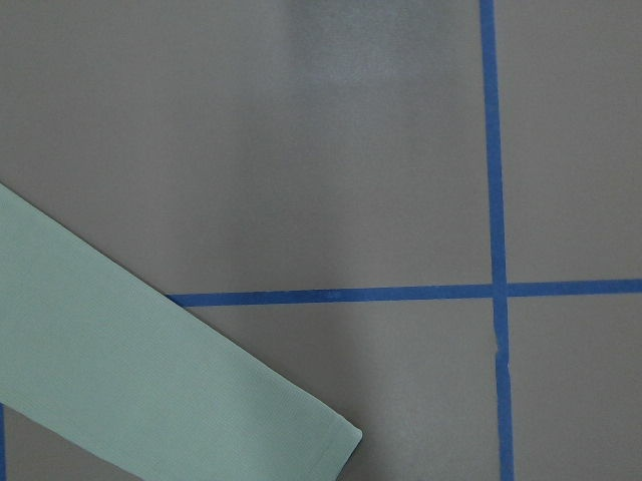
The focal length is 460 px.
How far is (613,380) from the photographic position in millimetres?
328

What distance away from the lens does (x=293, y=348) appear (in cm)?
35.5

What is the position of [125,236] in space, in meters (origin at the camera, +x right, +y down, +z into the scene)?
(-0.156, -0.002, 0.368)

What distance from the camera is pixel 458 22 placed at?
337mm

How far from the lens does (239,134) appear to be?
1.170 ft

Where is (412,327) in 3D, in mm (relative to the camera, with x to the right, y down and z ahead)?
(67, 65, 344)

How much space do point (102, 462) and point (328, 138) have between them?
0.313 m

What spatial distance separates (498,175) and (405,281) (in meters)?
0.101

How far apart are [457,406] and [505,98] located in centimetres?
22.6

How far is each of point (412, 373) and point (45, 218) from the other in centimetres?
31.4

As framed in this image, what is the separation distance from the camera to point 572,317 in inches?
13.02

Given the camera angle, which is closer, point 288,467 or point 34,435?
point 288,467

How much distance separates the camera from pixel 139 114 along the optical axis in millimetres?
365

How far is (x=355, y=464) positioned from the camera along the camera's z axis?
13.72 inches

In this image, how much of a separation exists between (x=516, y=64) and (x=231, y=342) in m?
0.295

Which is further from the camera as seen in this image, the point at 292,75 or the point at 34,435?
the point at 34,435

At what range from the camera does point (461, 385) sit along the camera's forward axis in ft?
1.116

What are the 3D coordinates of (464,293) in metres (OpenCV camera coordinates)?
(0.104, 0.040, 0.339)

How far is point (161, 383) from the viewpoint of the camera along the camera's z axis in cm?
36.5

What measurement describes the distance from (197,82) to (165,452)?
29.1cm

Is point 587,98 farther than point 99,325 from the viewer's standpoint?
No
